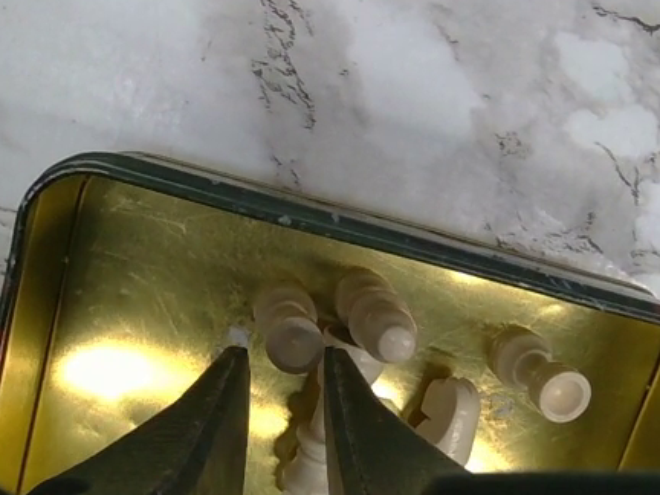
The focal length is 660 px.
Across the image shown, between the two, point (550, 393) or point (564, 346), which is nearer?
point (550, 393)

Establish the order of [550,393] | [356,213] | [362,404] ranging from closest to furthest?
[362,404], [550,393], [356,213]

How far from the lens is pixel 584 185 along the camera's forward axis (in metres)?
0.19

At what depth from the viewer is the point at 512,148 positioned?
18.4 centimetres

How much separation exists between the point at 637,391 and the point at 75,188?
16.8 cm

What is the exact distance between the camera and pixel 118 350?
0.17 metres

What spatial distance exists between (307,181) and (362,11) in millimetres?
46

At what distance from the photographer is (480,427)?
0.19m

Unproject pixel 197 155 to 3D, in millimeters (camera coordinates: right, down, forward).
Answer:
(-34, -24, 173)

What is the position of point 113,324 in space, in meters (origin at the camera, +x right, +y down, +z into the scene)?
(-0.057, 0.021, 0.174)

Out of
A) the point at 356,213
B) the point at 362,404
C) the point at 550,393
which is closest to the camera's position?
the point at 362,404

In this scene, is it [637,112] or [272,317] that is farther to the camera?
[637,112]

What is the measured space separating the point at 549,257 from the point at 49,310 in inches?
5.36

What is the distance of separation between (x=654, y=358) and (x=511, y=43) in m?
0.10

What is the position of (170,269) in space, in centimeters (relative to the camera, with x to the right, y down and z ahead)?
(-4.2, 0.6, 17.4)

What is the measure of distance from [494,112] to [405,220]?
0.04m

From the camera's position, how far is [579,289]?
14.1 cm

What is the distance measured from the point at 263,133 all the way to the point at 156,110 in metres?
0.03

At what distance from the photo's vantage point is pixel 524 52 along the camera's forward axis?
0.18 metres

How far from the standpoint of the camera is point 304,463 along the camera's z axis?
0.563 ft

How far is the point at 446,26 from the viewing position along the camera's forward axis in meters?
0.18

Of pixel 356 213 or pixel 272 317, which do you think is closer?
pixel 272 317

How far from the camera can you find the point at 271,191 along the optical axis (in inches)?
6.95
